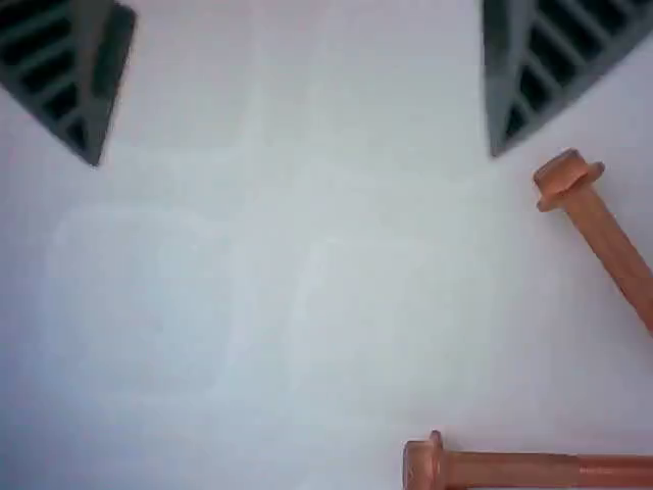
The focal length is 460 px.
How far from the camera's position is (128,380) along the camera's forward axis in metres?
0.269

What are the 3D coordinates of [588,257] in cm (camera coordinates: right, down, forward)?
(15.8, 1.1, 27.1)

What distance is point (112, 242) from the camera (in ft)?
0.897

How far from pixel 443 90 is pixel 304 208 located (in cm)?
10.8

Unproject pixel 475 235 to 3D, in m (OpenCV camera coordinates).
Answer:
(0.094, -0.002, 0.272)

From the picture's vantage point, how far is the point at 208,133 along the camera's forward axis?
0.276m

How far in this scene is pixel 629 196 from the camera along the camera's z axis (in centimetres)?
27.1

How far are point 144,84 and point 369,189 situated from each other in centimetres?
14.7

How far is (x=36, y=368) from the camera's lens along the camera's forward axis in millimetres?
270

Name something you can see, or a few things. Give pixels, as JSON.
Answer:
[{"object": "bolts", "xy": [602, 240]}]

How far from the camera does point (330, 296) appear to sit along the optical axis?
0.271 meters

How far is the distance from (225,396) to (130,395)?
55mm

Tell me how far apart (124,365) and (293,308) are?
0.337ft

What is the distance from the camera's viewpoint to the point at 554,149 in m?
0.273

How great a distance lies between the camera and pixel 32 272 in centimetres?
27.2
